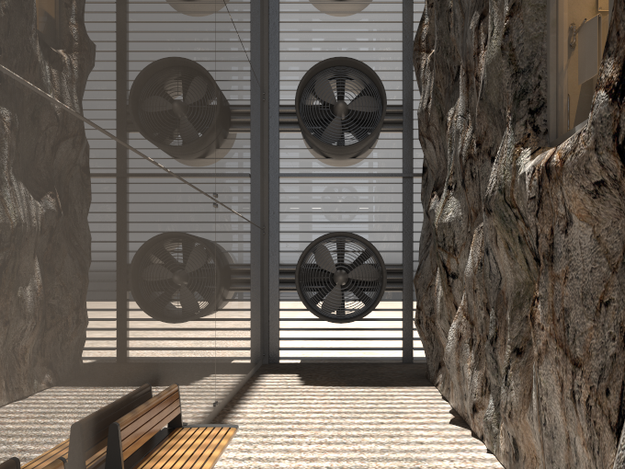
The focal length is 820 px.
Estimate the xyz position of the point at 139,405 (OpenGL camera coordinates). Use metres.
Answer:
(-1.24, -1.22, -5.80)

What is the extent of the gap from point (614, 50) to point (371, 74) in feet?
33.9

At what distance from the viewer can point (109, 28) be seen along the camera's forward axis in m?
5.19

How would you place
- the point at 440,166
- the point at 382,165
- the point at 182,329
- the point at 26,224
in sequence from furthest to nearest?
the point at 382,165, the point at 440,166, the point at 182,329, the point at 26,224

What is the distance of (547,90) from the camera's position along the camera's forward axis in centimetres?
605

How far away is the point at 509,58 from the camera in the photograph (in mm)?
6339

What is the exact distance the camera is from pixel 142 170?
5.97 meters

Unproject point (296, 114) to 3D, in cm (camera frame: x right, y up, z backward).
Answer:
(-28, 208, -1437)

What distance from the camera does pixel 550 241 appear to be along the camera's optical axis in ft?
16.5

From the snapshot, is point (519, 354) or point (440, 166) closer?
point (519, 354)

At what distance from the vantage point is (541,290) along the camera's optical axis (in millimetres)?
5200

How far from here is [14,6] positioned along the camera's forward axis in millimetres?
3685

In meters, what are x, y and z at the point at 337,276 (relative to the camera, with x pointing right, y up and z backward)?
(0.45, -0.74, -14.34)

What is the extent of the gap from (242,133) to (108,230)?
7149mm

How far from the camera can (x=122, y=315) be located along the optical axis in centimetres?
539

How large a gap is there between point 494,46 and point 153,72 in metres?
3.04

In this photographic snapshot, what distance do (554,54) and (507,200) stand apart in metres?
1.11

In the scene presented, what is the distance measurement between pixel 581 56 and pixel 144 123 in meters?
3.18

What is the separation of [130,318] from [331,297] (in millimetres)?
9043

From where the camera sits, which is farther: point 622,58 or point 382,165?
point 382,165

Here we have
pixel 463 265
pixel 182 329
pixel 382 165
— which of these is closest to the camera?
pixel 182 329

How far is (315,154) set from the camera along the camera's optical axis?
51.9ft

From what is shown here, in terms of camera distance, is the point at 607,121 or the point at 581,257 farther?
the point at 581,257
